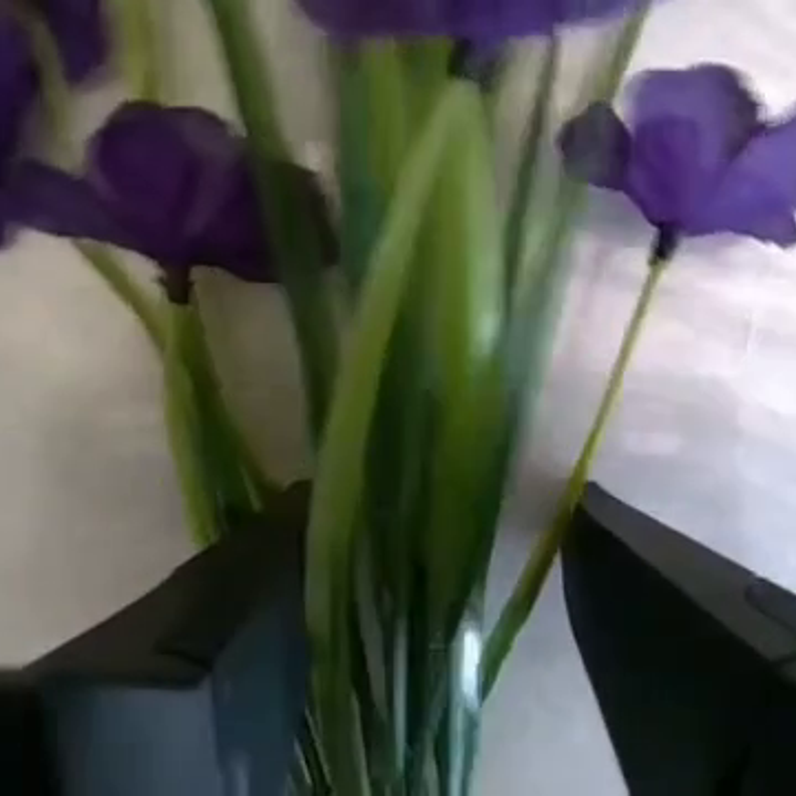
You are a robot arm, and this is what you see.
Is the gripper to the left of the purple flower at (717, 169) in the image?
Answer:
Yes
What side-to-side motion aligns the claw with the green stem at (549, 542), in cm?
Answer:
right by 1.6
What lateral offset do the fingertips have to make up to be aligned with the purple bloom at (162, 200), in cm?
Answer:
left by 3.8
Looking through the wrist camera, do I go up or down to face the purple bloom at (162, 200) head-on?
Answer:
up
